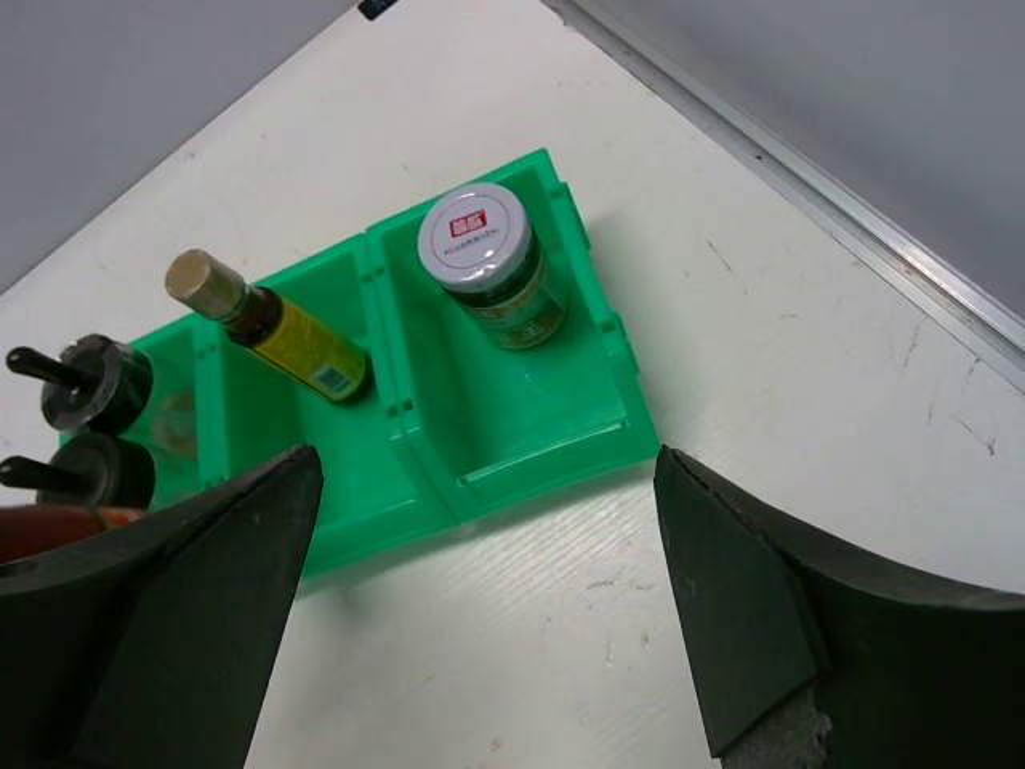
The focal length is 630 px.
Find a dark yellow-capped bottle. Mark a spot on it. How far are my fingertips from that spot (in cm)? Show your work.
Where the fingertips would meet: at (486, 464), depth ≈ 14.9 cm
Dark yellow-capped bottle: at (261, 321), depth ≈ 34.0 cm
Ahead = object depth − fingertip depth = 34.0 − 14.9 = 19.1 cm
Right of the fingertips ≈ -13.0 cm
Down from the fingertips ≈ -5.6 cm
Straight-line distance = √(ahead² + right² + down²) = √(19.1² + (-13.0)² + (-5.6)²) = 23.8 cm
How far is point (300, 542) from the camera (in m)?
0.136
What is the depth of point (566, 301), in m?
0.396
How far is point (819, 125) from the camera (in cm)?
40.1
